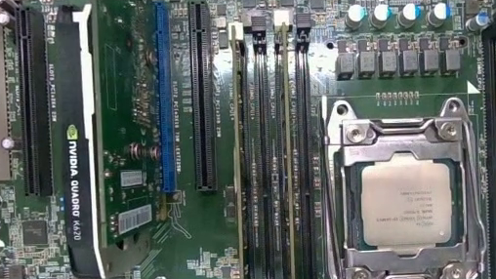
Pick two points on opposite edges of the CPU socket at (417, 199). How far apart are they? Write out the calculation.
Actual span ≈ 7.5 cm
Edges: (324, 203), (478, 197)
Apparent span = sqrt((478 - 324)^2 + (203 - 197)^2) = 154 px
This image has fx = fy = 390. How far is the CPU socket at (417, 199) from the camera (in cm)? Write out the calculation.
Distance = focal length * actual span / apparent span = 390 * 7.5 / 154 = 19.0 cm
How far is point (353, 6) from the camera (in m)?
0.183
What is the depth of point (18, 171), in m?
0.189
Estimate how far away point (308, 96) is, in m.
0.187
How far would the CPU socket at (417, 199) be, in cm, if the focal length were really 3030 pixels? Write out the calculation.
Distance = focal length * actual span / apparent span = 3030 * 7.5 / 154 = 147.6 cm
